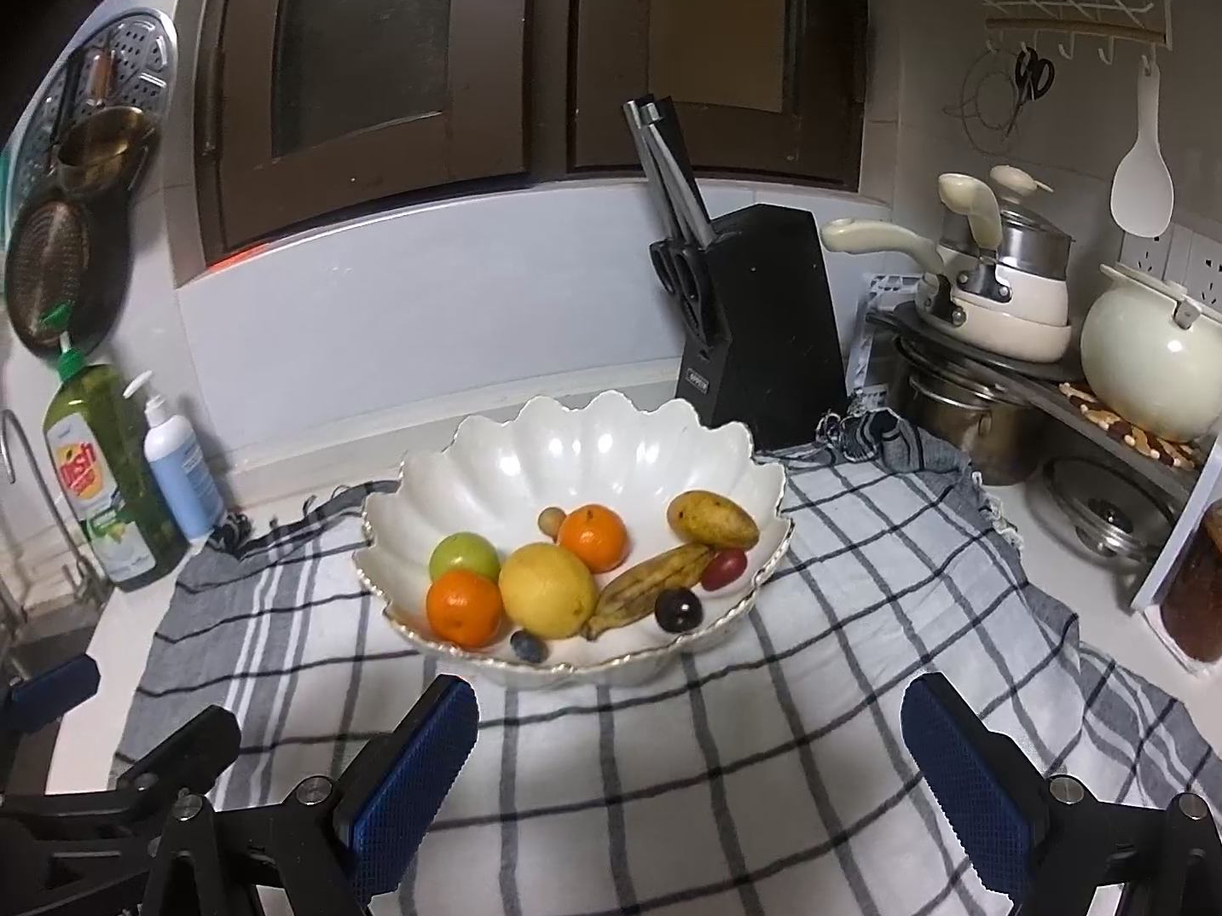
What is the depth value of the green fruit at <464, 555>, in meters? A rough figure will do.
Looks like 0.30 meters.

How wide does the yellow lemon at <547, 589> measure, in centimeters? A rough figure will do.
Approximately 6 centimeters.

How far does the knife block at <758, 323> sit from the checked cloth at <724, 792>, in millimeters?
About 353 millimeters.

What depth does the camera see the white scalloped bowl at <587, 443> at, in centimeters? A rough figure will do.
I'd say 43 centimeters.

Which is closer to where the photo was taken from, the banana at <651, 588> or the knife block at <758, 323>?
Should be the banana.

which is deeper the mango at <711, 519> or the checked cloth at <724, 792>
The mango.

